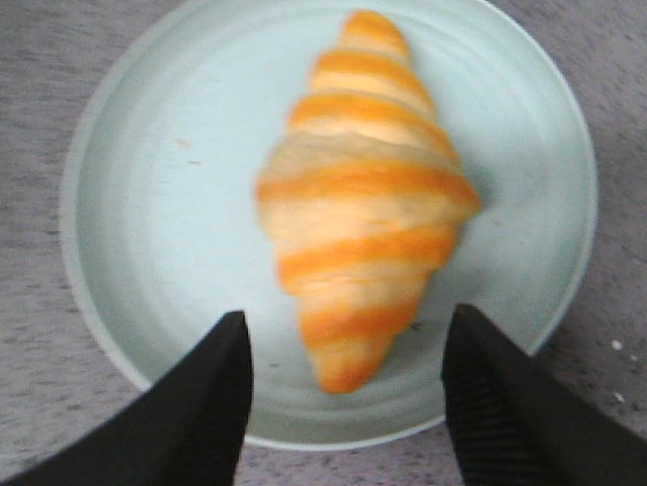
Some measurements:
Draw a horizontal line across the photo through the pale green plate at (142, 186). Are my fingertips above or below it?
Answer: below
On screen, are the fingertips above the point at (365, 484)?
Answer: yes
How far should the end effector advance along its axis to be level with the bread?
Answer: 81mm
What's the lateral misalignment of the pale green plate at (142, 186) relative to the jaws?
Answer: 89mm left
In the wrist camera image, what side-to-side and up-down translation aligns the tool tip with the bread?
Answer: 3mm right, then 1mm up
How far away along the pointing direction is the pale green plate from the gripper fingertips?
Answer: 132mm
